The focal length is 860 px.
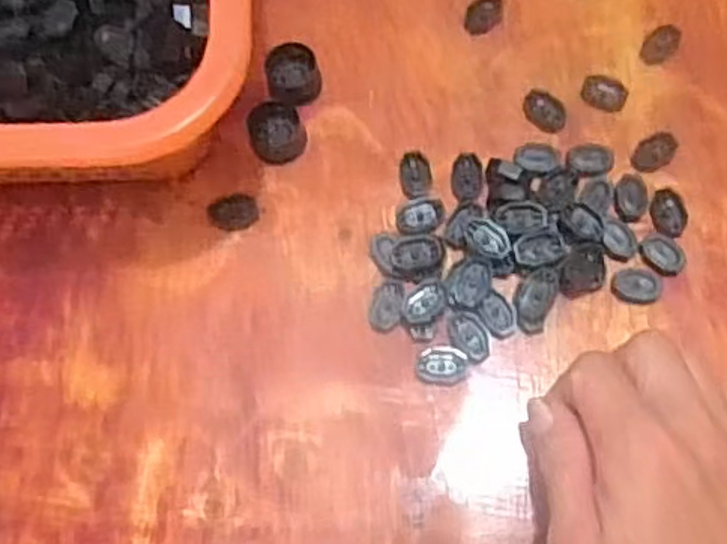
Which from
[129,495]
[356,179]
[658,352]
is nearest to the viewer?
[658,352]

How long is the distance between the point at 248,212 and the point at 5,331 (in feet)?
0.382

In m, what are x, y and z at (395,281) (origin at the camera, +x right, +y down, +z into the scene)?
(0.015, 0.004, 0.380)

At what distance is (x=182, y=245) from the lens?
401 mm

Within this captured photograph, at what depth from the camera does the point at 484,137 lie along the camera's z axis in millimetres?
404

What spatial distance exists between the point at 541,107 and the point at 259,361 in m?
0.177

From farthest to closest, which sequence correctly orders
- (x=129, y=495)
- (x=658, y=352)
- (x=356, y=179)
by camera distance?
1. (x=356, y=179)
2. (x=129, y=495)
3. (x=658, y=352)

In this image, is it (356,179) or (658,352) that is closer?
(658,352)

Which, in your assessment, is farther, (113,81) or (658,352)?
(113,81)

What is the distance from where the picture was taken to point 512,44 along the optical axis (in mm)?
423

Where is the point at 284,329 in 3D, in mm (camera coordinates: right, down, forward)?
(-34, 26, 383)

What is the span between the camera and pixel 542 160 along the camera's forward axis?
0.396m

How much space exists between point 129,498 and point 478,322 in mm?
162

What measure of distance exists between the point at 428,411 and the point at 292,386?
60 millimetres

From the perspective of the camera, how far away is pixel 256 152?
407 mm

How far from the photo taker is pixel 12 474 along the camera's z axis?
1.210 feet

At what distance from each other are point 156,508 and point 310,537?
0.064m

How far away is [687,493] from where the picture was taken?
0.942ft

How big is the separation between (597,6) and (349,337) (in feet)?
0.685

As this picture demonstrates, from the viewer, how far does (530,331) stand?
371mm

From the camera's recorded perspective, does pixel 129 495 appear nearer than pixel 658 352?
No

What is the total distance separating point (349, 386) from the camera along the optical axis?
373 millimetres

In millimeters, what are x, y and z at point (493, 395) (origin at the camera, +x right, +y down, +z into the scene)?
(56, 53, 364)
